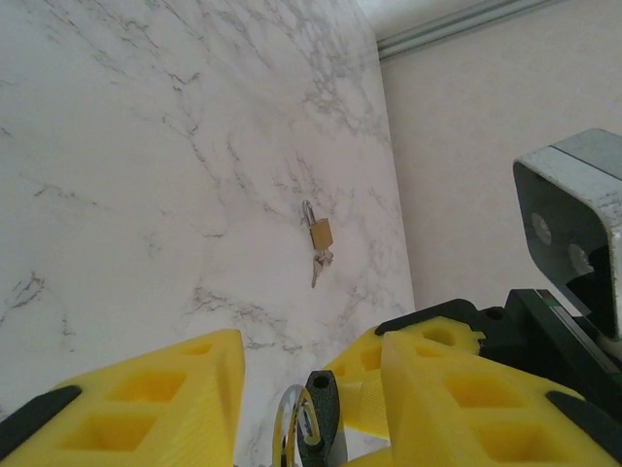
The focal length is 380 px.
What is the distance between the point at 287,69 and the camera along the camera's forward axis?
35.2cm

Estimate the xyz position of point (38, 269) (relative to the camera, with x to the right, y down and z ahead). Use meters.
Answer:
(-0.098, 0.014, 0.136)

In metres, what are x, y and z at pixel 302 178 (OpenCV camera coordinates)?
(-0.006, -0.049, 0.348)

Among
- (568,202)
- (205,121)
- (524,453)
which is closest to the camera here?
(524,453)

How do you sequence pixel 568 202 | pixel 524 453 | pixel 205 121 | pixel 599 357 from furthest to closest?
1. pixel 205 121
2. pixel 599 357
3. pixel 568 202
4. pixel 524 453

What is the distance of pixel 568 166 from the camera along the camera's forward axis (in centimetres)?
9.4

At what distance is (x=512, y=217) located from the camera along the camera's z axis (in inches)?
26.73

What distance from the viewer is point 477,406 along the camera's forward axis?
7.2cm

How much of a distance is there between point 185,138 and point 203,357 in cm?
16.8

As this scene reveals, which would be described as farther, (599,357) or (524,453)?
(599,357)

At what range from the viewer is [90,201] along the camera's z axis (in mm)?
159

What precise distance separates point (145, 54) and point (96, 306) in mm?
131

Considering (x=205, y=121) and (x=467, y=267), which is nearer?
(x=205, y=121)

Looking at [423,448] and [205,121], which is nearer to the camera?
[423,448]

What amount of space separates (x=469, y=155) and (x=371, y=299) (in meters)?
0.40

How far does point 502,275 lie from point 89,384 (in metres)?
0.73

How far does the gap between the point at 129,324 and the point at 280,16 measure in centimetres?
31.3

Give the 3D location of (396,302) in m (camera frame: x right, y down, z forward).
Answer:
(0.132, 0.107, 0.581)

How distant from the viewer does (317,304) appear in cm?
33.7

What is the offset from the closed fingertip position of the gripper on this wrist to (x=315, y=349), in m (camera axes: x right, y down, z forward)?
(0.004, 0.069, 0.225)

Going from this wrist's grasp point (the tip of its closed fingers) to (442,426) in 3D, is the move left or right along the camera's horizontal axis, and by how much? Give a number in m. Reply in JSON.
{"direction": "right", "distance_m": 0.018}

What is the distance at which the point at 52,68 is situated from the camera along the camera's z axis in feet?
0.50

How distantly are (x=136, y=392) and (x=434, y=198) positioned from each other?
0.72m

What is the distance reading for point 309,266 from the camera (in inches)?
13.13

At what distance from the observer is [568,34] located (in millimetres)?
648

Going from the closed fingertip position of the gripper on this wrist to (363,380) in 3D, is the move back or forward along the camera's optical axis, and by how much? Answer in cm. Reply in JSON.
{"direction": "forward", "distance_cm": 3.5}

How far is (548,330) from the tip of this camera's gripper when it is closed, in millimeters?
84
